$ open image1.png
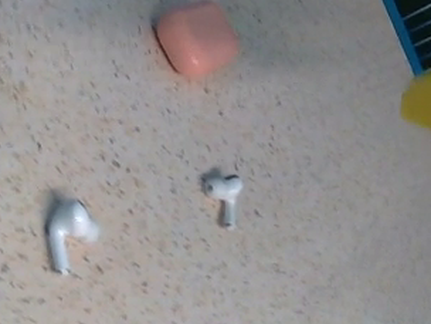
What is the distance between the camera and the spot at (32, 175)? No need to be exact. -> Roughly 9 in from the viewpoint.
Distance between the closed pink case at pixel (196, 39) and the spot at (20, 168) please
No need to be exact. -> Estimated: 6 in.
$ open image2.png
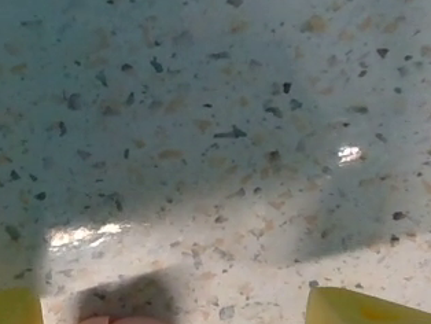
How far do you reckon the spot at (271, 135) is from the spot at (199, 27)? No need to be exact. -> About 1 in.
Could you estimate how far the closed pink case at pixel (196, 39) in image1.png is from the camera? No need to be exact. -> Depth: 13 in.
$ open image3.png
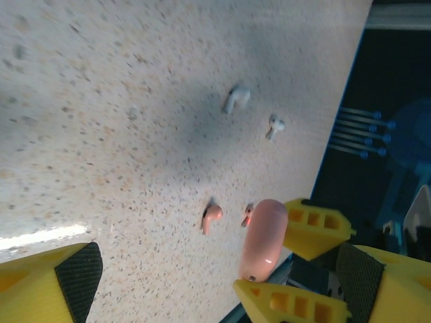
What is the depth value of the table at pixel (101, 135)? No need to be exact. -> 6 in, roughly.
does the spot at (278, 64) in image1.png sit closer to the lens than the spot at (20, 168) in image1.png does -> no
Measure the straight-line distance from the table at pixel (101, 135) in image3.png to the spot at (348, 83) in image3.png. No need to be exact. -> Straight line: 30 in.
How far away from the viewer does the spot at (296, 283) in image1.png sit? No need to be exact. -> The depth is 14 in.
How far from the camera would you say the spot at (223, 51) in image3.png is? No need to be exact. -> Around 9 in.
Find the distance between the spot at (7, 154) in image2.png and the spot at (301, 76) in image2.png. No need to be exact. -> Around 2 in, point to point.
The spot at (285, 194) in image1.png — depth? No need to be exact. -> Somewhere near 15 in.
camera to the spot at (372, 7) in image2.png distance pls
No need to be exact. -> Approximately 3 in.
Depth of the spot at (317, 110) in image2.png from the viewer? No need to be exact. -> Its depth is about 4 in.
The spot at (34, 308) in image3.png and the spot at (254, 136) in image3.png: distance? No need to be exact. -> Roughly 11 in in a straight line.
